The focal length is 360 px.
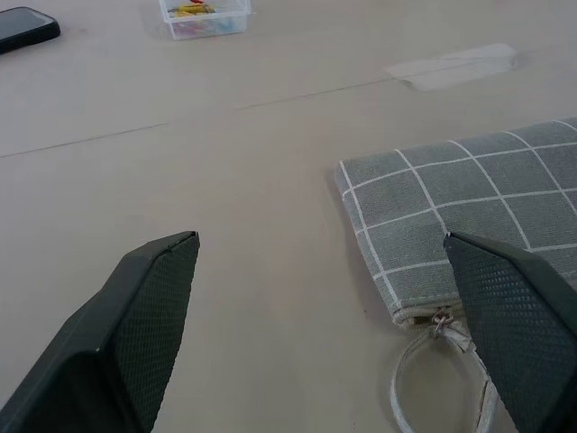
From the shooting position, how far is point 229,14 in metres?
0.413

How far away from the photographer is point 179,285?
0.280ft

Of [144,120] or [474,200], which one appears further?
[144,120]

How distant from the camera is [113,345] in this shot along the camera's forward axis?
5.7 centimetres

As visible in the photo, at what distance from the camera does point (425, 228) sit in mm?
206

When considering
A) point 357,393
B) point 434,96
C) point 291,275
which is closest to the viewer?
point 357,393

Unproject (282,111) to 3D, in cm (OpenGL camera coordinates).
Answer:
(-0.7, 9.4, -31.4)

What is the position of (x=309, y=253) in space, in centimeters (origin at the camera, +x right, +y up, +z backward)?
(1.1, -2.0, -20.8)

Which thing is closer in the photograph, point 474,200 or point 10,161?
point 474,200

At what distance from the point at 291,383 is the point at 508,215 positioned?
6.20 inches

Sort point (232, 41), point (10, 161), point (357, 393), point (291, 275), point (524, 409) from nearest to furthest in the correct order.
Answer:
point (524, 409)
point (357, 393)
point (291, 275)
point (10, 161)
point (232, 41)

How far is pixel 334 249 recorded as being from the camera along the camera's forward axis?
0.689ft

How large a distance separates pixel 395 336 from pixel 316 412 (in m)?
0.054

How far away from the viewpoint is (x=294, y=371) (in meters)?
0.159

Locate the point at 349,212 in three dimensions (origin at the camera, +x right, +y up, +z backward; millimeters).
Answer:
(38, 4, -228)

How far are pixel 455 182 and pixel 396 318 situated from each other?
0.101 meters

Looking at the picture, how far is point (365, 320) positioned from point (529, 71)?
1.162 feet

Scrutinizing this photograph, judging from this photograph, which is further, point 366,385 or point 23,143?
point 23,143

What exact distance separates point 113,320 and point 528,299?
2.99 inches

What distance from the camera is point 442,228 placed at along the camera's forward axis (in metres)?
0.204

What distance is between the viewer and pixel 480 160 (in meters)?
0.235

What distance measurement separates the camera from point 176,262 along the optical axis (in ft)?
0.276
